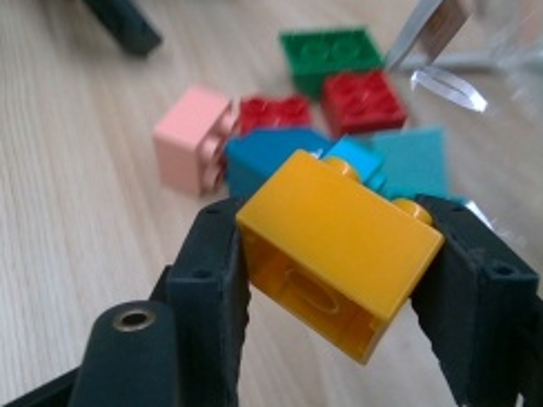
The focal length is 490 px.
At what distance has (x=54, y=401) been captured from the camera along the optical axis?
0.208ft

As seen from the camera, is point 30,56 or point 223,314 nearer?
point 223,314

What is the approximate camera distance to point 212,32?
0.281 m

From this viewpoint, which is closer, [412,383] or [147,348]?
[147,348]

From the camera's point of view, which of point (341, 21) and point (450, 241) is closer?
point (450, 241)

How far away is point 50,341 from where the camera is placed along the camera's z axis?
168 mm

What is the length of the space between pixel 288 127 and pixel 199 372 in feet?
0.433

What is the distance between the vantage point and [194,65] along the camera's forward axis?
0.857ft

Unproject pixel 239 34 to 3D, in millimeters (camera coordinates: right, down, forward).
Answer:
(-18, -98, 281)

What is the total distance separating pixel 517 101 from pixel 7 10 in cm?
29.2

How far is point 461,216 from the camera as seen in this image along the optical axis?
0.091 meters

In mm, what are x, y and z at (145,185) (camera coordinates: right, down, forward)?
(-54, -8, 210)

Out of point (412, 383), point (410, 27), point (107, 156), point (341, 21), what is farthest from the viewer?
point (341, 21)

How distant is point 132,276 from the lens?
184mm

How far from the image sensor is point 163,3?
0.970 feet

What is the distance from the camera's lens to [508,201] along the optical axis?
21.8 centimetres

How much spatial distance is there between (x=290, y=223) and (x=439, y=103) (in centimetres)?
19.8

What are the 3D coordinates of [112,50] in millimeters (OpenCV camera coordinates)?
(-86, -83, 264)

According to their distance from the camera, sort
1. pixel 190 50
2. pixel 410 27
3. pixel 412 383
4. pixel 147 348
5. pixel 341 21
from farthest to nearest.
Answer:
pixel 341 21 > pixel 190 50 > pixel 410 27 > pixel 412 383 > pixel 147 348

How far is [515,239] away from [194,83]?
0.561 ft

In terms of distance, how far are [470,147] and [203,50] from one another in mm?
152

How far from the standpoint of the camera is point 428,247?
82mm

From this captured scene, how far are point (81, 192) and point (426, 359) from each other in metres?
0.152
